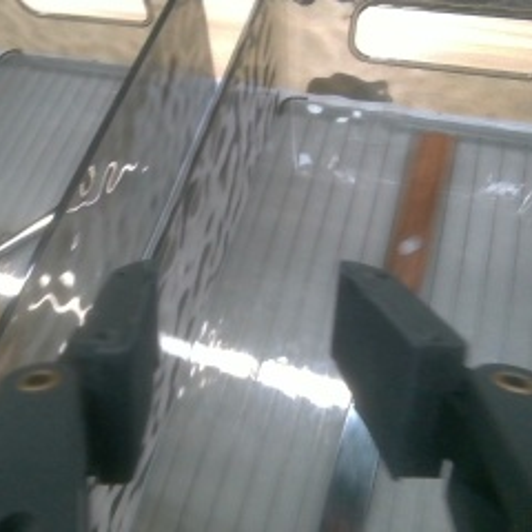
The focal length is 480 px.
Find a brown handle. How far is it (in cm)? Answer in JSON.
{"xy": [431, 167], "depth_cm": 22.8}
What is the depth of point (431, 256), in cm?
21.0
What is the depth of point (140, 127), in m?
0.20
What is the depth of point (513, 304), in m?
0.20
